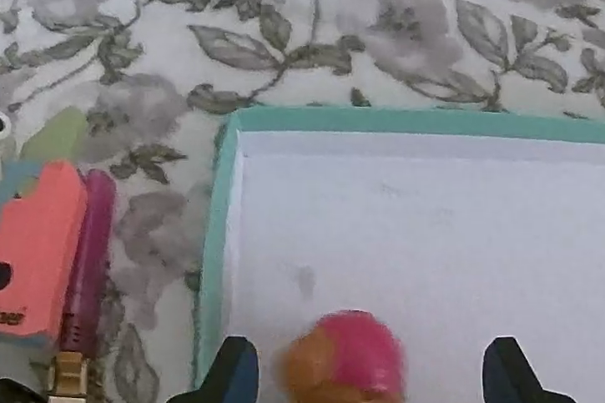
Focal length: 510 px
is the pink helmet more than 3.6cm across Answer: no
Taking the grey floral cover @ (158, 4) as the reference point, is the pink helmet to the right or to the left in the picture? Answer: right
Is the grey floral cover @ (158, 4) a place that the pink helmet reaches by moving closer to the camera or farther from the camera? Answer: farther
